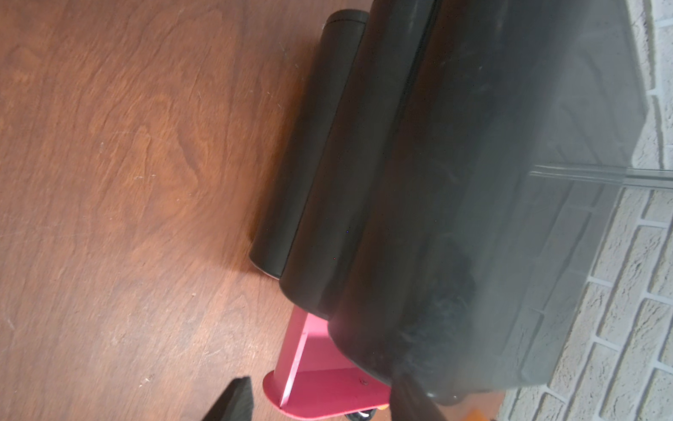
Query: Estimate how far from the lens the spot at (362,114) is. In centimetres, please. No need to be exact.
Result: 17
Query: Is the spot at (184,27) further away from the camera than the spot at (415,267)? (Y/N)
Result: Y
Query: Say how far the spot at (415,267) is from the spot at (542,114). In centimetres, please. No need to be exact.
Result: 8
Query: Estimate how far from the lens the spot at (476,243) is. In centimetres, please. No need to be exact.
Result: 12
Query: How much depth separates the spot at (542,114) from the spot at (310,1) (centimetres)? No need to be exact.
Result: 13
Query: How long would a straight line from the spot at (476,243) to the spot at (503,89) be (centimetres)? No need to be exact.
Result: 6
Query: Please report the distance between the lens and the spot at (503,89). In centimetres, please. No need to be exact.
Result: 12
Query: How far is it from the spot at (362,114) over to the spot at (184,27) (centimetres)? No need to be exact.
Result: 14
